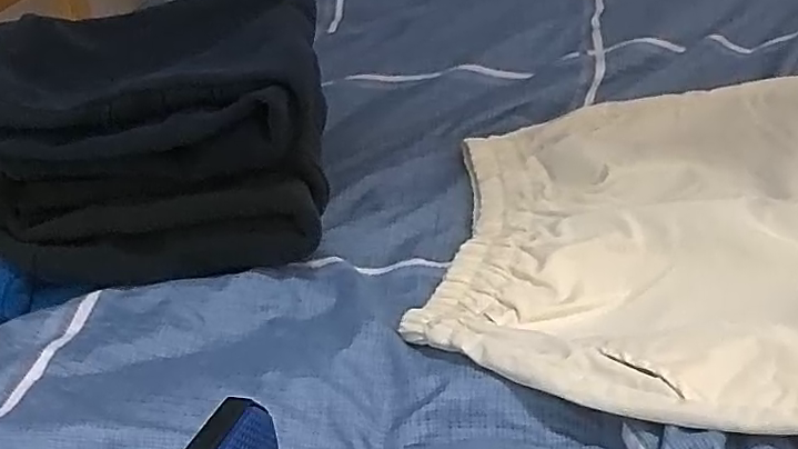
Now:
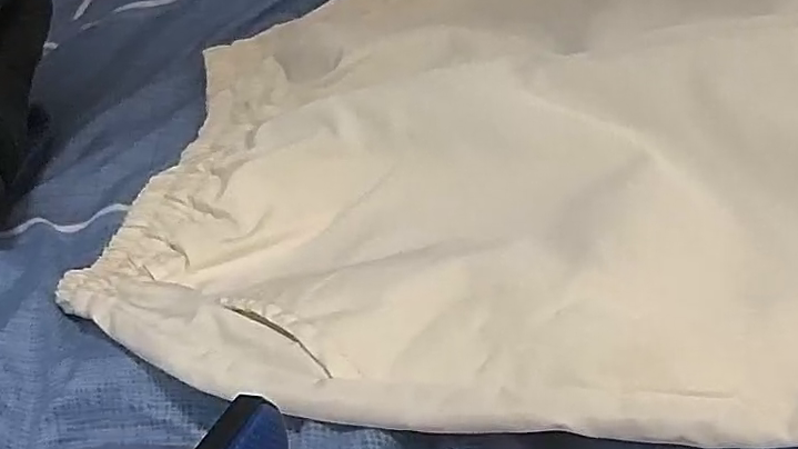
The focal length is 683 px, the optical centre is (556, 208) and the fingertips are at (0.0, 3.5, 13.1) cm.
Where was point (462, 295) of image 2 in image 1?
[757, 355]
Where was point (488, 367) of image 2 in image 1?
[783, 397]
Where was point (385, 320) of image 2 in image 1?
[713, 367]
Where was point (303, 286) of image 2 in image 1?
[644, 341]
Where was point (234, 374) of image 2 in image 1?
[611, 395]
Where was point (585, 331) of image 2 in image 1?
out of view
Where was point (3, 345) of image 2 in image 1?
[350, 358]
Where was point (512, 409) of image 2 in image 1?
out of view
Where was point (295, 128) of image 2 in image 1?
[592, 226]
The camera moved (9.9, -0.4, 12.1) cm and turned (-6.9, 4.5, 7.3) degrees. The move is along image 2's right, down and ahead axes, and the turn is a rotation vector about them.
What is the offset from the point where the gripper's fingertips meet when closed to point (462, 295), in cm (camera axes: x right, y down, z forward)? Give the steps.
In image 1: (757, 355)
Lens distortion: too large to triangulate
Estimated depth ≈ 18.4 cm
Right of the camera = (x − centre x) × depth / focal length = (462 − 556) × 18.4 / 683 = -2.5 cm
Down from the camera = (y − centre y) × depth / focal length = (295 − 208) × 18.4 / 683 = 2.3 cm
From the fingertips = (right, down, depth) − fingertips = (-2.5, 2.3, 18.4) − (0.0, 3.5, 13.1) = (-2.5, -1.2, 5.3) cm
Is that point where the fingertips would close? no
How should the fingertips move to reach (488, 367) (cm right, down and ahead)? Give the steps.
In image 1: (783, 397)
Lens distortion: too large to triangulate
Estimated depth ≈ 16.5 cm
Right of the camera = (x − centre x) × depth / focal length = (488 − 556) × 16.5 / 683 = -1.6 cm
Down from the camera = (y − centre y) × depth / focal length = (367 − 208) × 16.5 / 683 = 3.8 cm
From the fingertips = (right, down, depth) − fingertips = (-1.6, 3.8, 16.5) − (0.0, 3.5, 13.1) = (-1.6, 0.3, 3.4) cm
Is that point where the fingertips would close? no
